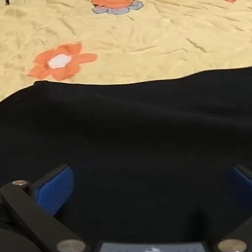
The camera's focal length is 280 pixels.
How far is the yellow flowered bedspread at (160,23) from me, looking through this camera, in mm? That's 436 mm.
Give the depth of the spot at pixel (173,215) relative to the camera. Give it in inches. Roughly 6.9 in.
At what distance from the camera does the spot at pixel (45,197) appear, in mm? About 115 mm from the camera.
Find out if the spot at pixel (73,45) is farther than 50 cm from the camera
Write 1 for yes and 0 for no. 0
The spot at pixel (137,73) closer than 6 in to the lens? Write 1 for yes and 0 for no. 0
